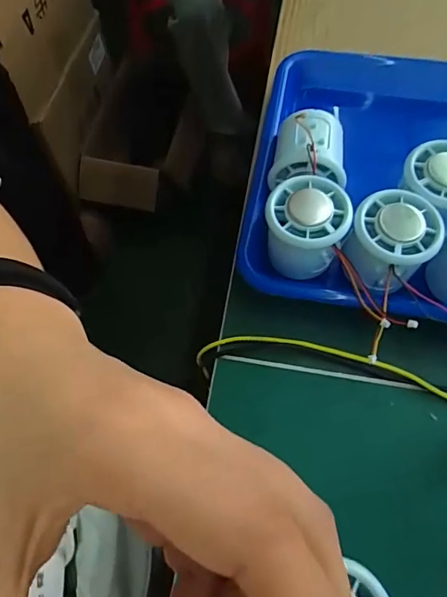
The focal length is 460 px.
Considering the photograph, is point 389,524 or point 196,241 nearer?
point 389,524

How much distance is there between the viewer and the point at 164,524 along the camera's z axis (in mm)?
99

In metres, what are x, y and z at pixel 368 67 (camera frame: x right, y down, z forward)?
(0.129, -0.205, 0.408)

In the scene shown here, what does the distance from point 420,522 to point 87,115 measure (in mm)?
1095

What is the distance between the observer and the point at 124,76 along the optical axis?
120.6 cm

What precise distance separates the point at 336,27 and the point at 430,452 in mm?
442

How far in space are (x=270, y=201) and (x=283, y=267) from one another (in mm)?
52

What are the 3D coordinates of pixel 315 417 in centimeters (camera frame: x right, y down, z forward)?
(6.4, 8.3, 32.1)

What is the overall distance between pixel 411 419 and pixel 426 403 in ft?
0.051

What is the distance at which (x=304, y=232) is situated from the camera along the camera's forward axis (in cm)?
30.0

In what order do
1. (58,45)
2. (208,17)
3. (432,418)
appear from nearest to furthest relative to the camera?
(432,418) < (58,45) < (208,17)

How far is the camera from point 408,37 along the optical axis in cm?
53.6

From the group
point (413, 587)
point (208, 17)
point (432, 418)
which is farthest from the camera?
point (208, 17)

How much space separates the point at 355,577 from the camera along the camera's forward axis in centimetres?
22.3

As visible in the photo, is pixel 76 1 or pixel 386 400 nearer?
pixel 386 400

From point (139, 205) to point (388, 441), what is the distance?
944 mm

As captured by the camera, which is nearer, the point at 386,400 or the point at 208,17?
the point at 386,400

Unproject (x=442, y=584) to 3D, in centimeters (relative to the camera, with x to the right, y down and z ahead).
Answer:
(12.8, 16.7, 26.9)

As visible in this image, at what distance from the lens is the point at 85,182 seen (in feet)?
3.701

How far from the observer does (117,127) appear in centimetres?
134.9

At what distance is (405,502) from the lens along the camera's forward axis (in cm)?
29.6

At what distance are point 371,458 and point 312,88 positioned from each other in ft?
1.059

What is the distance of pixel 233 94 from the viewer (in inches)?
46.67
